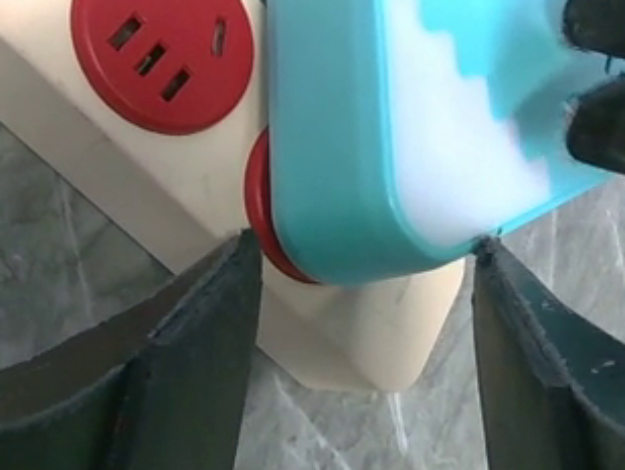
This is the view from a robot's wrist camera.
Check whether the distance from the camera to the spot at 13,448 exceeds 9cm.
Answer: no
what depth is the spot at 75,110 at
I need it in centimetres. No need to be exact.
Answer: around 14cm
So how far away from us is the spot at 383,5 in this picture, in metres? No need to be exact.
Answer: around 0.13m
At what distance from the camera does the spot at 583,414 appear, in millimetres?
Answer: around 70mm
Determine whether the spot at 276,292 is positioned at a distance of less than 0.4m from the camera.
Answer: yes
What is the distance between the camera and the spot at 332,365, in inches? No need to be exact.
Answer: around 7in
